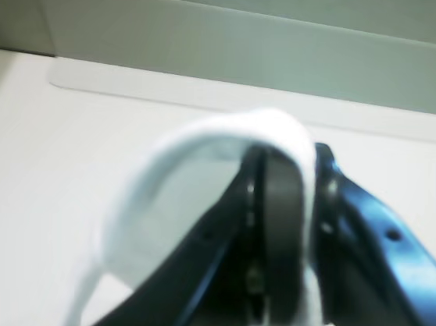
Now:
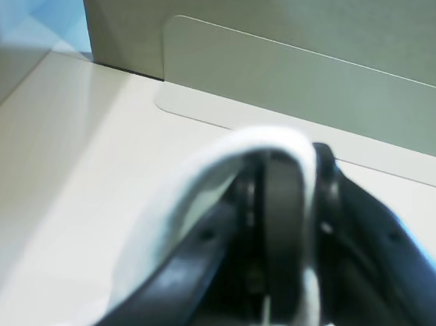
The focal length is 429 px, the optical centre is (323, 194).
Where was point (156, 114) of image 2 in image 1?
[49, 90]
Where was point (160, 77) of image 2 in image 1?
[51, 53]
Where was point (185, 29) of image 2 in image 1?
out of view
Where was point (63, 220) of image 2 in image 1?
out of view
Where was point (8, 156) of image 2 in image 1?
out of view
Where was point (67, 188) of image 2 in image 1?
out of view
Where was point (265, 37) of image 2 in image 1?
out of view
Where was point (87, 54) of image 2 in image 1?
out of view
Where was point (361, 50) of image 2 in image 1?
out of view
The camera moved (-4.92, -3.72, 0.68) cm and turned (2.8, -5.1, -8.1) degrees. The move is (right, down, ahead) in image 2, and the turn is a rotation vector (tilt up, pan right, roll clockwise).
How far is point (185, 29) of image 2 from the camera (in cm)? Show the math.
Same point in image 1: out of view, so can't triangulate
Depth ≈ 47.4 cm
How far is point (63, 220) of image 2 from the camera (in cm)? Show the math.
Same point in image 1: out of view, so can't triangulate
Depth ≈ 38.1 cm
